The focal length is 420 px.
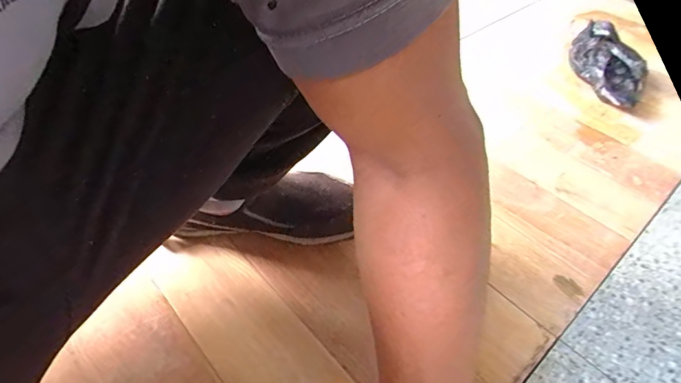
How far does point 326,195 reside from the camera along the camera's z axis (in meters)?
0.523

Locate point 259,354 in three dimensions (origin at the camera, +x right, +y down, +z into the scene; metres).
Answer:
(-0.084, 0.169, 0.431)

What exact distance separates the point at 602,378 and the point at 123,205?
487mm

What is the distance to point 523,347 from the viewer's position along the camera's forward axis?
0.455 m

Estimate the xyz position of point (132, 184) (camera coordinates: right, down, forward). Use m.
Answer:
(-0.131, -0.005, 0.262)

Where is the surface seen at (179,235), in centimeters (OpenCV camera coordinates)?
(-20.4, 5.5, 52.7)

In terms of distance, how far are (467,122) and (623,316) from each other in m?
0.427

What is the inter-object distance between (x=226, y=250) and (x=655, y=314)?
20.74 inches

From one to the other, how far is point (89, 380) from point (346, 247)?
0.298 meters

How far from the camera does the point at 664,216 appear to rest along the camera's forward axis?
61.9cm

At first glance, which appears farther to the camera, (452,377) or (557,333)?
(557,333)

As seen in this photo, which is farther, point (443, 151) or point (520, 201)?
point (520, 201)

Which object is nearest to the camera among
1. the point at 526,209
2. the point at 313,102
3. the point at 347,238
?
the point at 313,102

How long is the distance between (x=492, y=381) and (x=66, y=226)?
1.329ft

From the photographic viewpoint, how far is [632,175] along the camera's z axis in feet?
2.252

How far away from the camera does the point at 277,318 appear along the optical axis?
0.456 m

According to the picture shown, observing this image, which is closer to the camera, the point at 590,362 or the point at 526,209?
the point at 590,362

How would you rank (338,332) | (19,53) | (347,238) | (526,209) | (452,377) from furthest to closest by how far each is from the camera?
1. (526,209)
2. (347,238)
3. (338,332)
4. (452,377)
5. (19,53)

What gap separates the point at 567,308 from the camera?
493 mm

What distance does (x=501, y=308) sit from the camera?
19.37 inches

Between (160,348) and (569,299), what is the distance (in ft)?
1.548

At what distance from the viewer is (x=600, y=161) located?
0.708 meters

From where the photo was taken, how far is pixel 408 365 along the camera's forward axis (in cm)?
24.0
